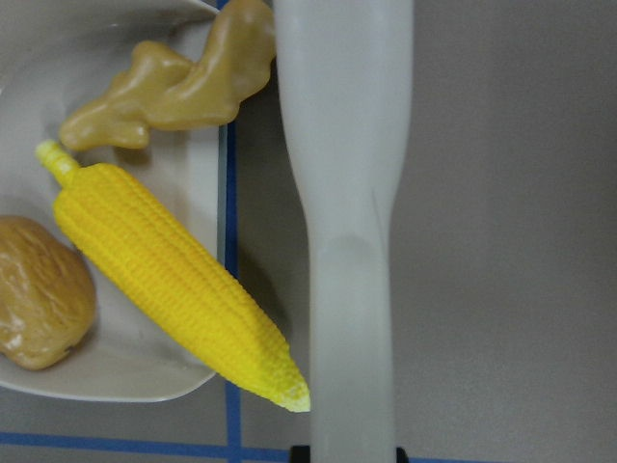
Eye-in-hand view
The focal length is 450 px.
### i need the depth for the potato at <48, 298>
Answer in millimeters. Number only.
256

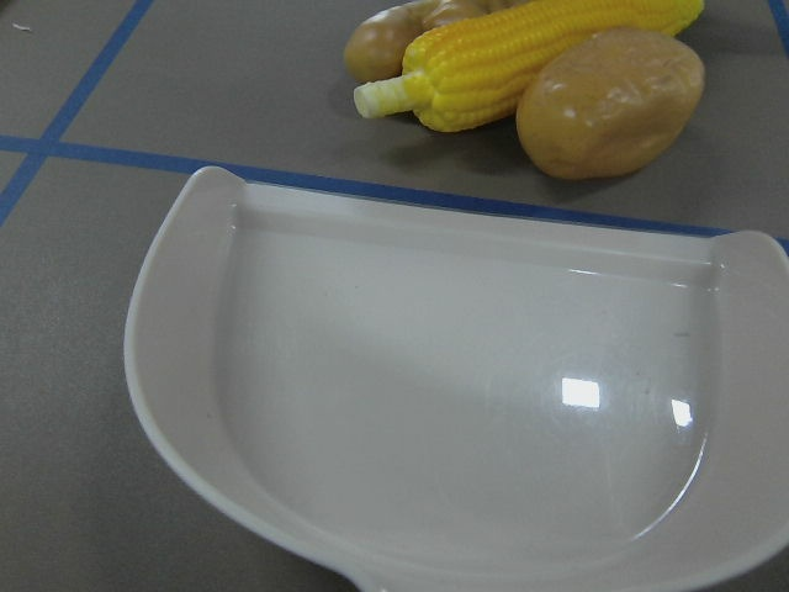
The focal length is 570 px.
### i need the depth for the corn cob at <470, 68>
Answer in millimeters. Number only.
260

